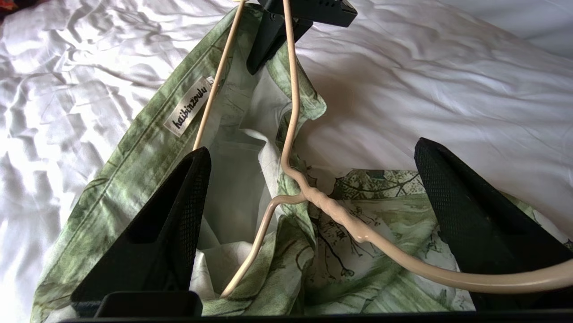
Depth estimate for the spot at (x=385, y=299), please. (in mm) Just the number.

225

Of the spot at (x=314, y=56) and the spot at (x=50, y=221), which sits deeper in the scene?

spot at (x=314, y=56)

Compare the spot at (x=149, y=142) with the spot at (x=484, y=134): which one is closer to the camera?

spot at (x=149, y=142)

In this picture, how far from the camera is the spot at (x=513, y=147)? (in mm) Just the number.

307

